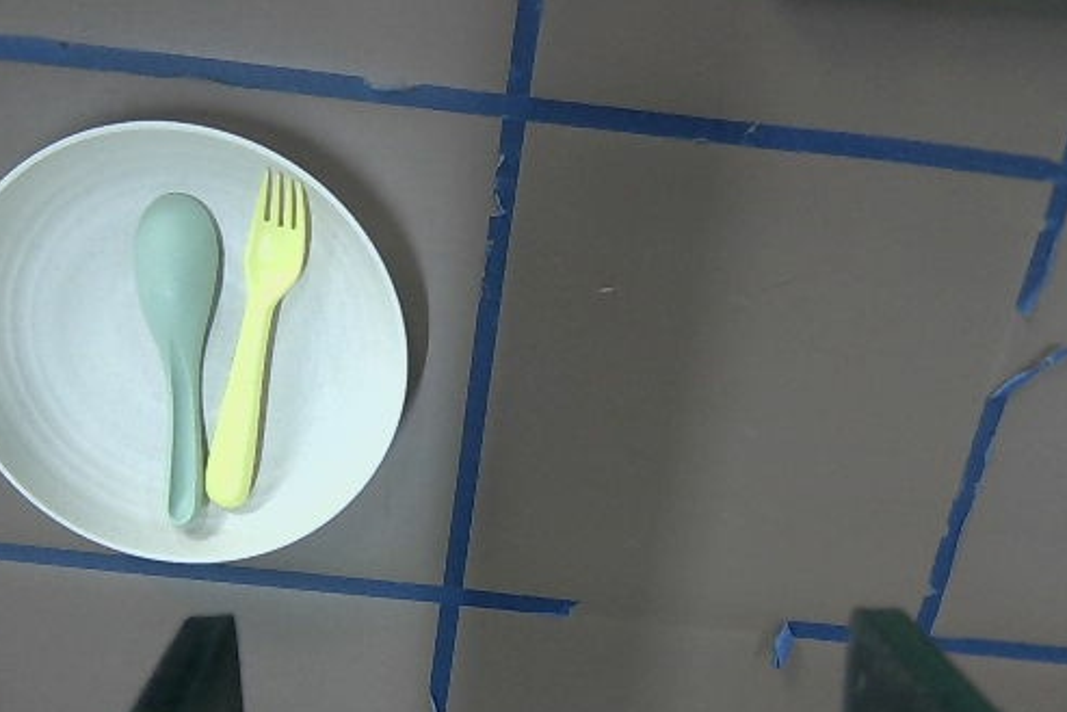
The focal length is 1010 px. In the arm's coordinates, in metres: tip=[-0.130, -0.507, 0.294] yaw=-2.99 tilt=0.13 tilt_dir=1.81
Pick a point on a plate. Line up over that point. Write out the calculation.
Plate: at (57, 379)
Where the gripper would land: (499, 251)
Gap right in the picture ≈ -0.202 m
Gap up in the picture ≈ -0.053 m
Picture right, in the arm's axes = (cos(yaw), sin(yaw)) = (cos(-2.99), sin(-2.99)) = (-0.989, -0.151)
Picture up, in the arm's axes = (-sin(yaw), cos(yaw)) = (0.151, -0.989)
Move = gap right × picture right + gap up × picture up = -0.202 × (-0.989, -0.151) + (-0.053) × (0.151, -0.989) = (0.192, 0.083) m
Target = tip + move = (-0.130, -0.507) + (0.192, 0.083) = (0.062, -0.424) m
Distance to move = √(0.192² + 0.083²) = 0.209 m
Lined up before the move (within 0.02 m)? 0.209 ≥ 0.02, so no
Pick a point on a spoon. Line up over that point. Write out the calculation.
Spoon: at (178, 252)
Where the gripper would land: (499, 251)
Gap right in the picture ≈ -0.138 m
Gap up in the picture ≈ 0.006 m
Picture right, in the arm's axes = (cos(yaw), sin(yaw)) = (cos(-2.99), sin(-2.99)) = (-0.989, -0.151)
Picture up, in the arm's axes = (-sin(yaw), cos(yaw)) = (0.151, -0.989)
Move = gap right × picture right + gap up × picture up = -0.138 × (-0.989, -0.151) + 0.006 × (0.151, -0.989) = (0.137, 0.015) m
Target = tip + move = (-0.130, -0.507) + (0.137, 0.015) = (0.007, -0.492) m
Distance to move = √(0.137² + 0.015²) = 0.138 m
Lined up before the move (within 0.02 m)? 0.138 ≥ 0.02, so no
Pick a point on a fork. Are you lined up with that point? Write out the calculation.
Fork: at (273, 260)
Where the gripper would land: (499, 251)
Gap right in the picture ≈ -0.097 m
Gap up in the picture ≈ 0.001 m
Picture right, in the arm's axes = (cos(yaw), sin(yaw)) = (cos(-2.99), sin(-2.99)) = (-0.989, -0.151)
Picture up, in the arm's axes = (-sin(yaw), cos(yaw)) = (0.151, -0.989)
Move = gap right × picture right + gap up × picture up = -0.097 × (-0.989, -0.151) + 0.001 × (0.151, -0.989) = (0.096, 0.014) m
Target = tip + move = (-0.130, -0.507) + (0.096, 0.014) = (-0.034, -0.493) m
Distance to move = √(0.096² + 0.014²) = 0.097 m
Lined up (within 0.02 m)? 0.097 ≥ 0.02, so no
